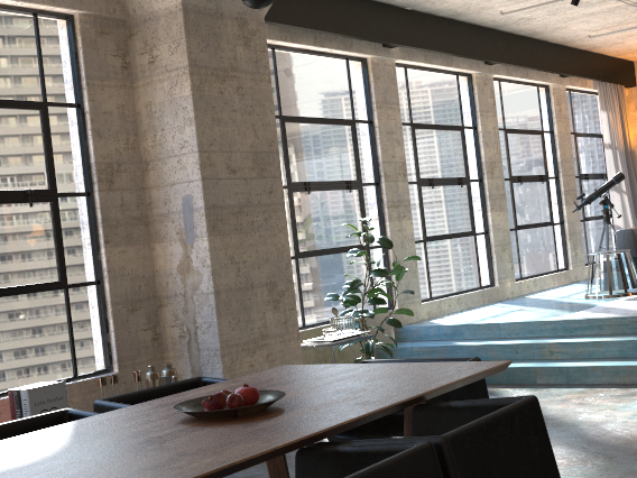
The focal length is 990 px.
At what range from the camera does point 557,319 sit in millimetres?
8899

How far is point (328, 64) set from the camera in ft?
31.1

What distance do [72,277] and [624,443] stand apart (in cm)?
373

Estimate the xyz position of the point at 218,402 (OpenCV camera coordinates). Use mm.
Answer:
(-381, 620, 3768)

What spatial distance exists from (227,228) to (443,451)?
4309 mm

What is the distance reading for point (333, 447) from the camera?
3207 millimetres

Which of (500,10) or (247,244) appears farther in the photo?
(500,10)

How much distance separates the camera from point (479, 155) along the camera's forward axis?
11.8 metres

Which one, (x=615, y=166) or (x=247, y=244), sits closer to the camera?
(x=247, y=244)

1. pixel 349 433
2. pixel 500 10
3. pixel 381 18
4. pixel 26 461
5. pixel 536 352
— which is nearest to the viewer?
pixel 26 461

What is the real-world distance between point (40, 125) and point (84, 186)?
53 cm

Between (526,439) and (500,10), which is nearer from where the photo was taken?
(526,439)

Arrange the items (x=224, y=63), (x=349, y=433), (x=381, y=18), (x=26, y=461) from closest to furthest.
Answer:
(x=26, y=461)
(x=349, y=433)
(x=224, y=63)
(x=381, y=18)

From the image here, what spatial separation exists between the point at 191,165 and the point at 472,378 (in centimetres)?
349

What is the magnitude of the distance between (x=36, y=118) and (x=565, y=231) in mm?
8713

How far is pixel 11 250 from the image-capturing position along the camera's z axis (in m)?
6.43

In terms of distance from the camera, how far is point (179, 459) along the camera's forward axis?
9.97 feet

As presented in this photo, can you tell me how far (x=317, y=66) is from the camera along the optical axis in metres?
9.35

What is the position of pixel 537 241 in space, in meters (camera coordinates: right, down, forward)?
(2.84, 0.04, 12.91)

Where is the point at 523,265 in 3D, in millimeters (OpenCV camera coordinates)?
(2568, 331, 12501)

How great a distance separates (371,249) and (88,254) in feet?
11.7

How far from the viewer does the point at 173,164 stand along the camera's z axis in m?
7.14

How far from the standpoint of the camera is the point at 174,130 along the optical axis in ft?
23.3
